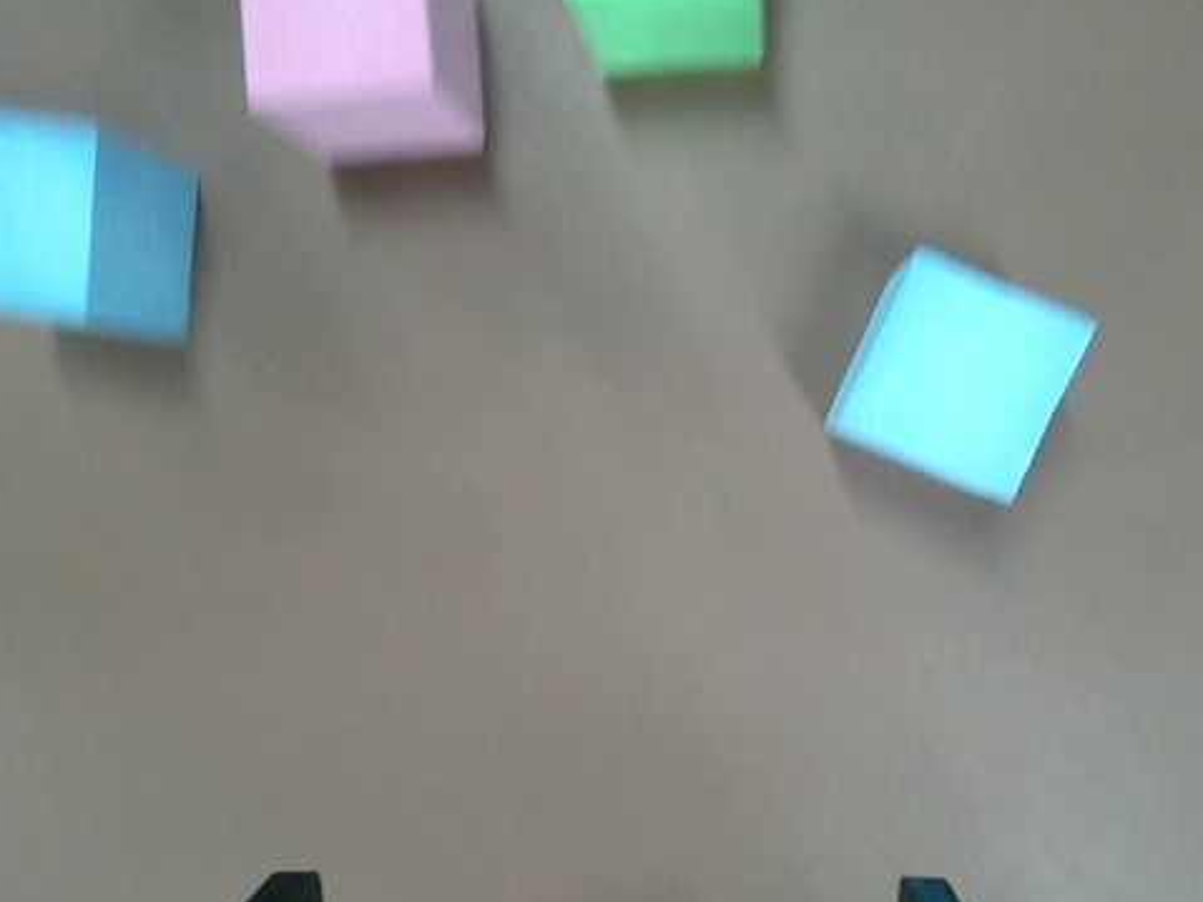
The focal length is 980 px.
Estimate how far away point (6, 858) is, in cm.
42.6
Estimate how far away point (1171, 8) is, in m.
0.338
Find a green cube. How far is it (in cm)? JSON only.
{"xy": [664, 6], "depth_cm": 30.8}
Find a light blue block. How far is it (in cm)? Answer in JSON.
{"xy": [64, 217], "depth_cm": 32.4}
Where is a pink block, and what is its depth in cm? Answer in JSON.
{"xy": [365, 46], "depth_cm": 30.7}
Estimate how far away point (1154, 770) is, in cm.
37.3
